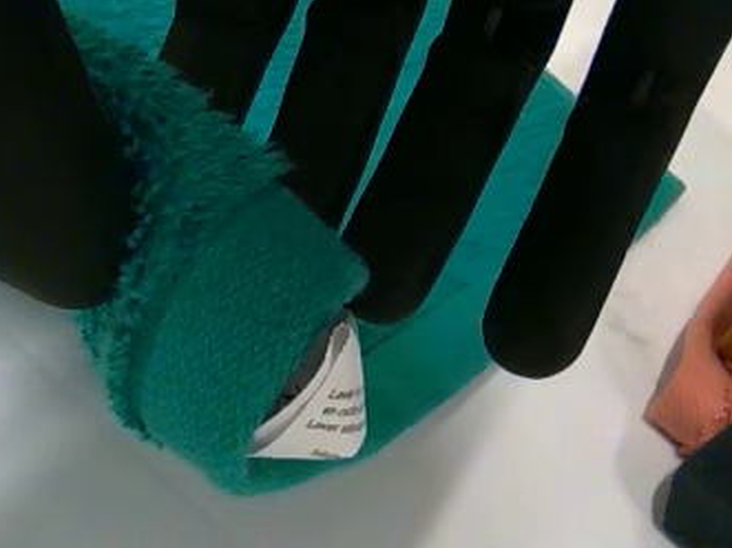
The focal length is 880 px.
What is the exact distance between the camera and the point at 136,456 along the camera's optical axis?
171mm

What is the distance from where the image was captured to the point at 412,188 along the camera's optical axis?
0.444ft

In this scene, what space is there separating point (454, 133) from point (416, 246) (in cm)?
1.8

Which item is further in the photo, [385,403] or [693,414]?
[693,414]

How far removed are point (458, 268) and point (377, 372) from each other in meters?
0.058

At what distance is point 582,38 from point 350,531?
0.323 m

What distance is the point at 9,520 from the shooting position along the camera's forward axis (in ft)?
0.491

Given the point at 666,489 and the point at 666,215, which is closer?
the point at 666,489

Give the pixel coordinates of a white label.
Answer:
[317, 407]

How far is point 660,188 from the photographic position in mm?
364

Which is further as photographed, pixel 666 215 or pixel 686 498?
pixel 666 215

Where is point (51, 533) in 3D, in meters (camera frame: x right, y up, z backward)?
(-0.058, -0.048, -0.152)

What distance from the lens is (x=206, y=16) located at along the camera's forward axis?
13.3cm

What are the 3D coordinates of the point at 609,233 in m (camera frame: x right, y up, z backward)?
(0.033, 0.005, -0.123)

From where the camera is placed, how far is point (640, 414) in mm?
261

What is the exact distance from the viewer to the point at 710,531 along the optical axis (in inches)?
8.90

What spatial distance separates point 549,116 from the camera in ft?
1.153

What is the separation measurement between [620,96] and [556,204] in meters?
0.016
